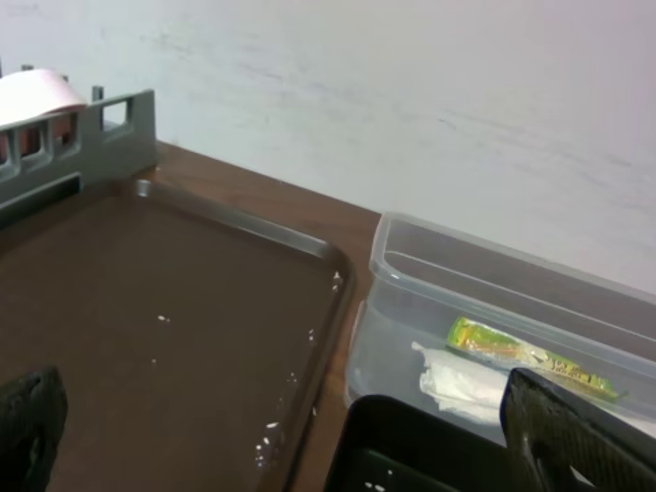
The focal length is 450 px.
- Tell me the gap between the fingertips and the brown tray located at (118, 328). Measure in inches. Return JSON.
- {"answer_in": 10.4}
